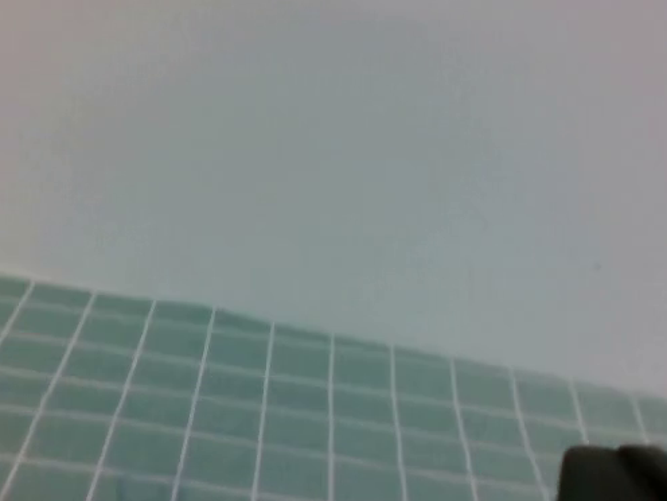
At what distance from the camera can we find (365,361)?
2.096 feet

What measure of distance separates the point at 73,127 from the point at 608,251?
0.394 meters

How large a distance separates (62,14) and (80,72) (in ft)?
0.128

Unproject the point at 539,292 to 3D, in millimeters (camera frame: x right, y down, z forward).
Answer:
(156, 33, 628)

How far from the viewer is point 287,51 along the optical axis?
1.750ft

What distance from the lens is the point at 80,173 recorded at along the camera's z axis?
1.934 ft

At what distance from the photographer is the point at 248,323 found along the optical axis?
647mm

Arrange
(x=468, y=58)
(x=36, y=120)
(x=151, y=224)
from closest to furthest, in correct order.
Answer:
(x=468, y=58) < (x=36, y=120) < (x=151, y=224)

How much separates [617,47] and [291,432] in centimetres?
32.6

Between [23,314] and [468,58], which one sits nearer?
[468,58]

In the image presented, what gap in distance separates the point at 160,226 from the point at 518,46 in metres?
0.283

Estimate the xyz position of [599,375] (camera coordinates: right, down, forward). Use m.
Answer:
(0.213, 0.101, 0.668)

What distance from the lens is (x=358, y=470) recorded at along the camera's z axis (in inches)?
21.24

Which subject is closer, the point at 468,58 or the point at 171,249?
the point at 468,58

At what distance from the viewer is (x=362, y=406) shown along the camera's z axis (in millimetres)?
594

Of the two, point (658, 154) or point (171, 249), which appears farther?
point (171, 249)

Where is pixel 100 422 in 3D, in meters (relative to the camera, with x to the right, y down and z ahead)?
(-0.154, 0.113, 0.526)

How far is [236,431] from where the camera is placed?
0.546m

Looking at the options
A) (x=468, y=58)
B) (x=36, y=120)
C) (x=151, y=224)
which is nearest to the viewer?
(x=468, y=58)

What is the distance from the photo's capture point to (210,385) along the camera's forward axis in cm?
57.8

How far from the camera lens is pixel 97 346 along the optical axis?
59.0 cm

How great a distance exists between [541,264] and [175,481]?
308 mm

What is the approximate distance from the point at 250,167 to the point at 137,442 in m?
0.206
